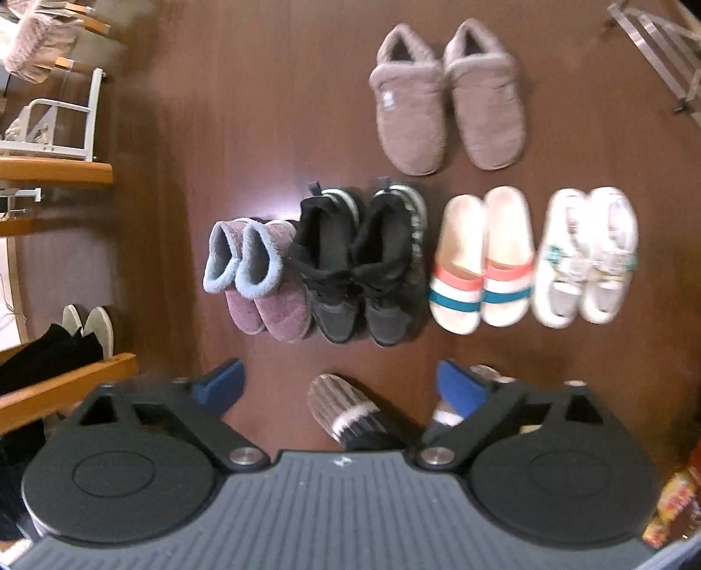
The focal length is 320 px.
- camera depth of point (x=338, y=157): 60.0 centimeters.
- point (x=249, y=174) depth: 66.4 centimeters.
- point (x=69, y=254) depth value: 97.4 centimeters.
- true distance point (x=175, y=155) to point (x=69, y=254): 74.0 centimeters.
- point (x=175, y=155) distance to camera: 72.4 centimeters.
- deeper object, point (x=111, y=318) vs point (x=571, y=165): Point (x=111, y=318).
